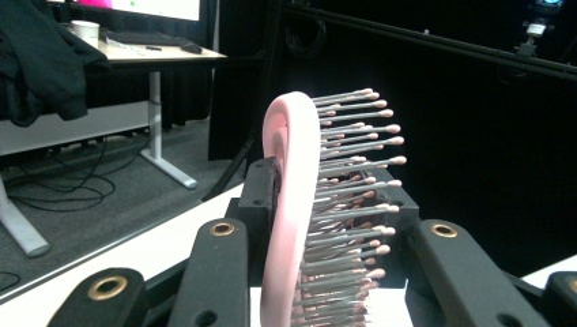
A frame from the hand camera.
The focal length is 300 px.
[request] Camera distance of the surface at x=510, y=75?
[reply] About 1020 millimeters
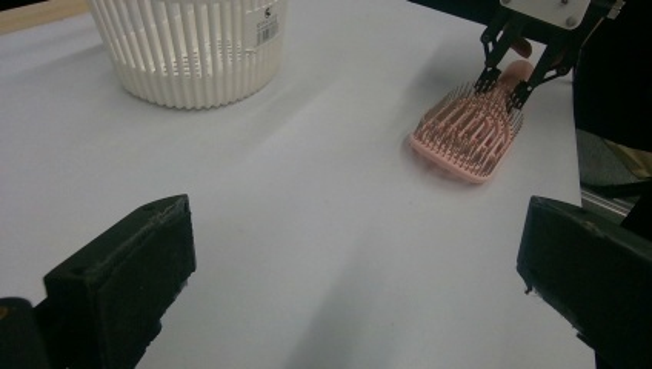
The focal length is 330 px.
[request] Camera distance of the surface at x=322, y=76?
[reply] About 337 millimeters
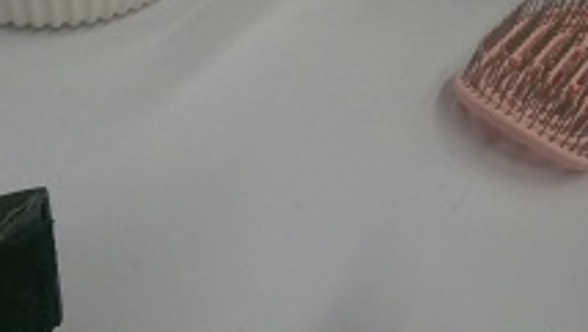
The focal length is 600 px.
[request] Camera distance of the surface at x=534, y=45?
[reply] About 284 millimeters
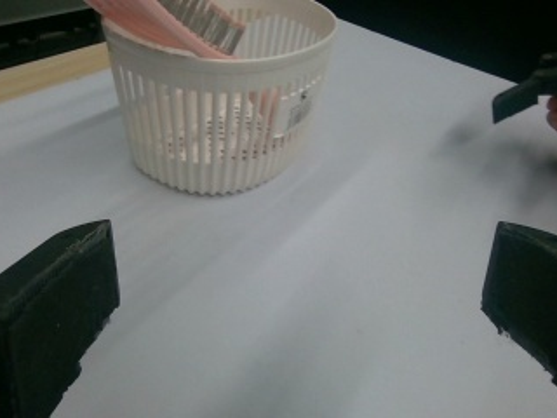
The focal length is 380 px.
[request] Camera distance of the surface at x=216, y=161?
[reply] About 241 millimeters
